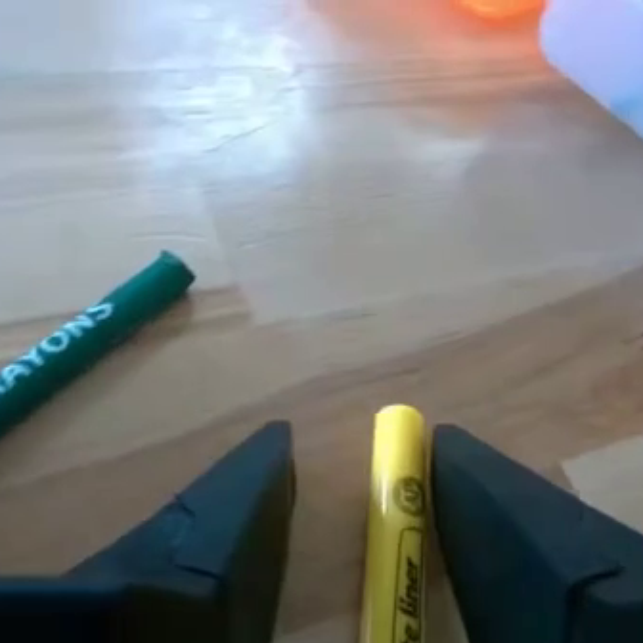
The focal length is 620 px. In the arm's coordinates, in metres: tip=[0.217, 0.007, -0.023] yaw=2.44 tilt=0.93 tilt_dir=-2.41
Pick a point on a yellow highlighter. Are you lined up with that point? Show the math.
Yellow highlighter: pixel (391, 546)
Where the gripper would land if it went straight down: (365, 457)
Error right in the image ≈ 0.002 m
Error up in the image ≈ -0.017 m
Image right, in the arm's axes = (cos(yaw), sin(yaw)) = (cos(2.44), sin(2.44)) = (-0.764, 0.645)
Image up, in the arm's axes = (-sin(yaw), cos(yaw)) = (-0.645, -0.764)
Move = error right × image right + error up × image up = 0.002 × (-0.764, 0.645) + (-0.017) × (-0.645, -0.764) = (0.009, 0.014) m
New position = tip + move = (0.217, 0.007) + (0.009, 0.014) = (0.226, 0.021) m
Distance to move = √(0.009² + 0.014²) = 0.017 m
Lined up (within 0.02 m)? 0.017 < 0.02, so yes
